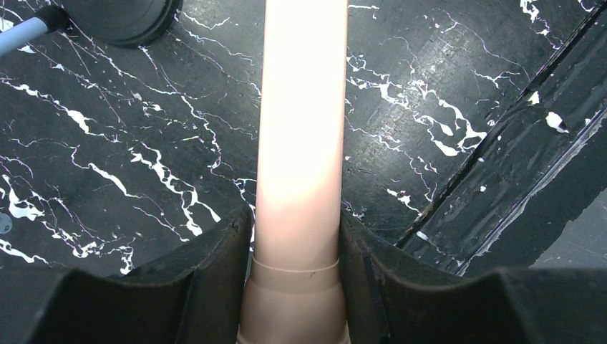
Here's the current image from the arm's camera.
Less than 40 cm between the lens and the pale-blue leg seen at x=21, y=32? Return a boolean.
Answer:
True
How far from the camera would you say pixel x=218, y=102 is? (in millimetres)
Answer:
305 mm
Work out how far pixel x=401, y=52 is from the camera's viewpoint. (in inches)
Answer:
11.4 in
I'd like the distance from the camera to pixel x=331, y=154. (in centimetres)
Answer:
11.4 cm
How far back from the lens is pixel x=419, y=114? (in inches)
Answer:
11.8 in
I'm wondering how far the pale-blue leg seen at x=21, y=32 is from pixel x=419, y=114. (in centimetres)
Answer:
35.8 cm
